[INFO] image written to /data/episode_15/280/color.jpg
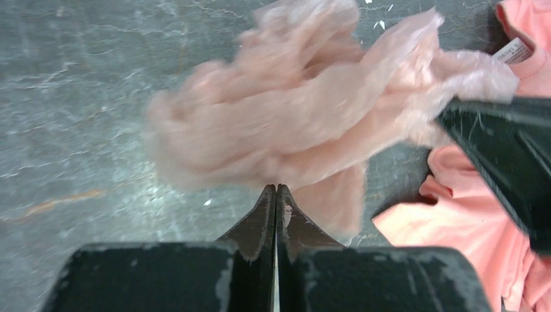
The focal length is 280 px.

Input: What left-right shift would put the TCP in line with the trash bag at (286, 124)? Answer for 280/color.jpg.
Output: right 0.6 centimeters
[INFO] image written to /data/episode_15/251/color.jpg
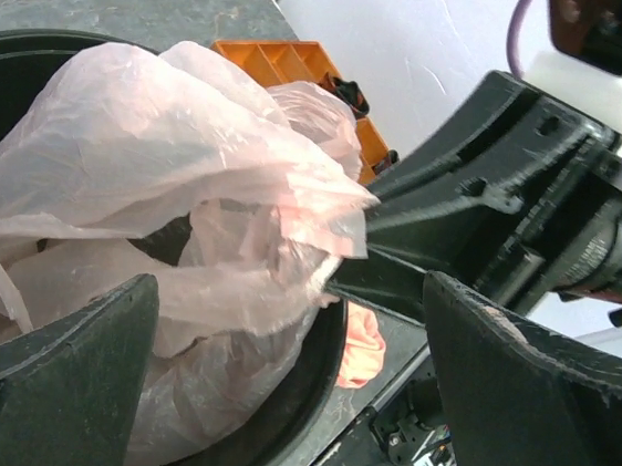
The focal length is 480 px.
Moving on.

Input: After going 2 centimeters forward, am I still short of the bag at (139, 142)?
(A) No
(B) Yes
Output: B
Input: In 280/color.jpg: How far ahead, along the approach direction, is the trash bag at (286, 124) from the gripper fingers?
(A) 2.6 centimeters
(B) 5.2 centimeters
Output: A
